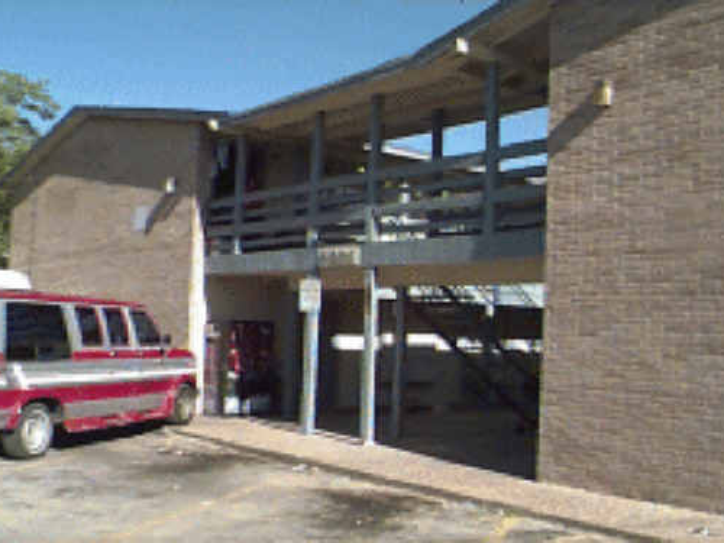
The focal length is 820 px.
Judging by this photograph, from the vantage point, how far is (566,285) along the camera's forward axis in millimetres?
9184

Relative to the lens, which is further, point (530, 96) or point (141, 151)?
point (141, 151)

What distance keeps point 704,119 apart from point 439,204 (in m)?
3.75

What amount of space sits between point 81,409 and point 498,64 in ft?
23.8

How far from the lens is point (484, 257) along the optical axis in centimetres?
1023

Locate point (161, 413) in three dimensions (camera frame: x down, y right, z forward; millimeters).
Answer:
(2232, -3155, 12811)

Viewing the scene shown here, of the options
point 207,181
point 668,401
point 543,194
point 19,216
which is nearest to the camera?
point 668,401

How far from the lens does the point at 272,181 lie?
1651 centimetres

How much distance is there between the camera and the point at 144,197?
52.1 feet

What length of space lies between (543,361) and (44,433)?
640 cm

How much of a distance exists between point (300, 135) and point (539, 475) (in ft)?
28.0

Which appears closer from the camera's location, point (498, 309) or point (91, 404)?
point (91, 404)

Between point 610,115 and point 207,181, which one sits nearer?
point 610,115

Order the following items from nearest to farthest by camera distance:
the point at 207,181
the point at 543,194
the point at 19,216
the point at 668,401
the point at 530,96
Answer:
the point at 668,401 < the point at 543,194 < the point at 530,96 < the point at 207,181 < the point at 19,216

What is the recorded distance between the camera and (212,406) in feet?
49.6

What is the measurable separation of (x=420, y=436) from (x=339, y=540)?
6566 millimetres

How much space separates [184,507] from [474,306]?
8.80 m

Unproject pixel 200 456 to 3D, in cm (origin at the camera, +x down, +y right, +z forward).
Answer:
(250, -218, 1102)

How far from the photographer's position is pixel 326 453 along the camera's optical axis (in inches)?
435

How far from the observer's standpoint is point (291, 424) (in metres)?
14.0

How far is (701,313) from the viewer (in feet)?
26.5

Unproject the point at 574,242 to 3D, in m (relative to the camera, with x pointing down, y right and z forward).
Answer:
(-0.32, 2.35, 9.14)

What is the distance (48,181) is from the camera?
18.7 metres
